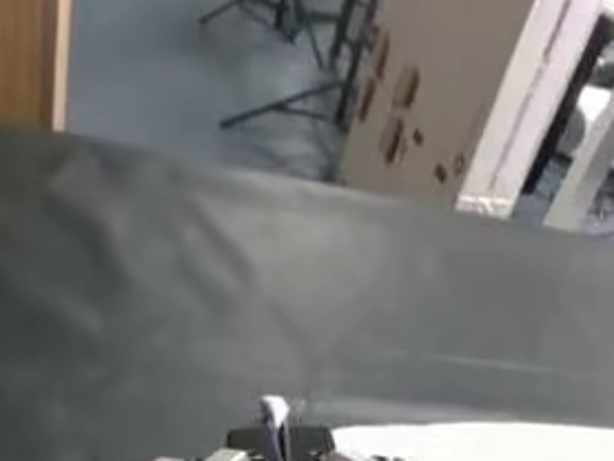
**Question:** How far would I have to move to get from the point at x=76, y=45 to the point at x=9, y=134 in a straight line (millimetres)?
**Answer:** 2403 millimetres

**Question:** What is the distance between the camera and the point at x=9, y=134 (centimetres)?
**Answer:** 44.1 centimetres

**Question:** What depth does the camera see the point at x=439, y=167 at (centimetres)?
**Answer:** 140.0 centimetres

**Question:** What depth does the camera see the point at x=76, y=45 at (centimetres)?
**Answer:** 266.3 centimetres

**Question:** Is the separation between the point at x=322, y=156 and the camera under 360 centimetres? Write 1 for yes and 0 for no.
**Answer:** 1

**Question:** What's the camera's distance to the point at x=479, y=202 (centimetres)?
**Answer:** 132.3 centimetres

